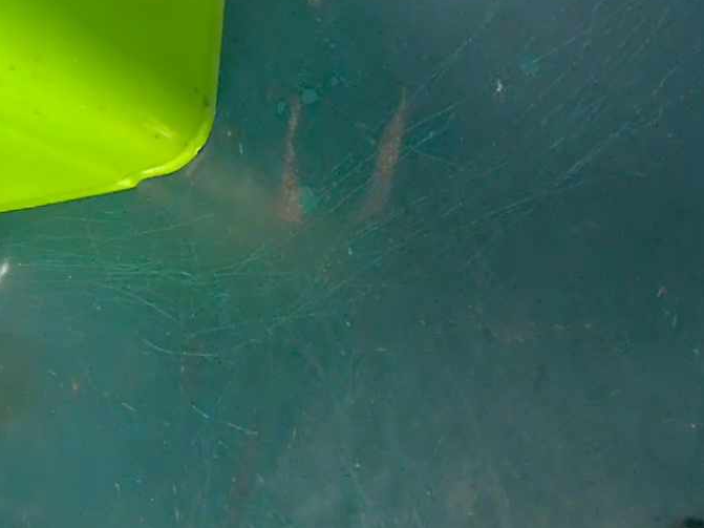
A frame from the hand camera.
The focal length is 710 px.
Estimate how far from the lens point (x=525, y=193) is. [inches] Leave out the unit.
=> 10.8
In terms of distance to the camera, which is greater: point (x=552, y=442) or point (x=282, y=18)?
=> point (x=282, y=18)
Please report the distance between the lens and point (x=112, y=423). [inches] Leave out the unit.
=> 12.9
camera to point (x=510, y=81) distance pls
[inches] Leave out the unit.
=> 11.3
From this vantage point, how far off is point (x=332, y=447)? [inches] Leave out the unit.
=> 11.2
